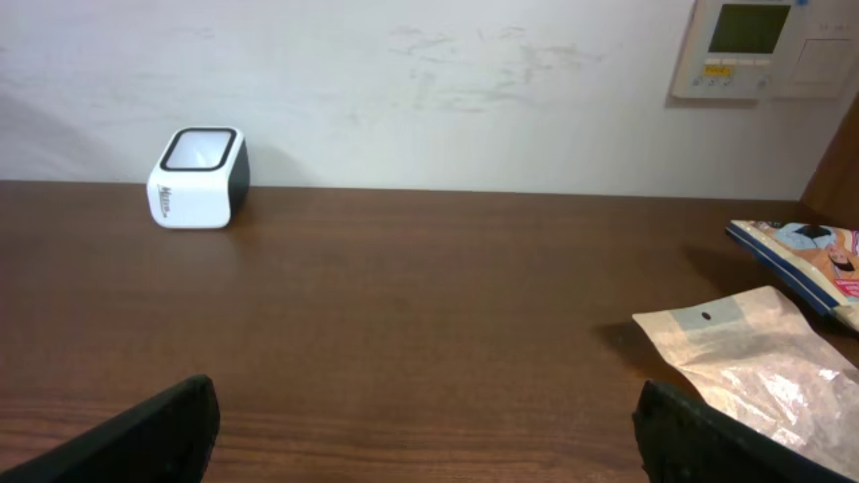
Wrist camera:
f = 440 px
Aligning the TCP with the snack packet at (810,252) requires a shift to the right.
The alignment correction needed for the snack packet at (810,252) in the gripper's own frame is 32 cm right and 9 cm down.
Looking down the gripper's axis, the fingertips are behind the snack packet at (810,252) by 26 cm.
